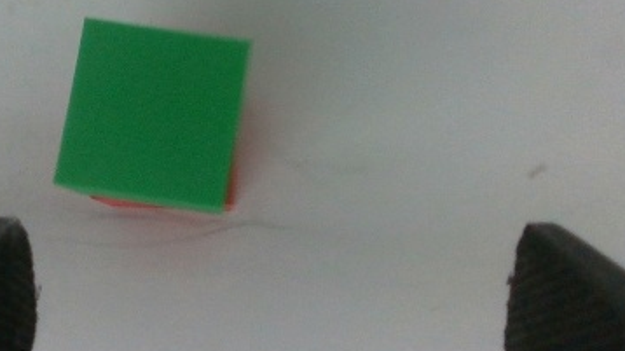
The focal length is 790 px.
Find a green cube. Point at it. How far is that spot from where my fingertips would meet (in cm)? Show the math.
Where the fingertips would meet: at (273, 275), depth ≈ 11.9 cm
Green cube: at (154, 110), depth ≈ 24.0 cm
Forward = object depth - fingertip depth = 24.0 - 11.9 = 12.1 cm
Right of the fingertips ≈ -2.9 cm
Down from the fingertips ≈ -1.8 cm
Straight-line distance = √(forward² + right² + down²) = √(12.1² + (-2.9)² + (-1.8)²) = 12.6 cm
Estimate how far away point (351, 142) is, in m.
0.340
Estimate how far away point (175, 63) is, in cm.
24.3
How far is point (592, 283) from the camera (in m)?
0.095
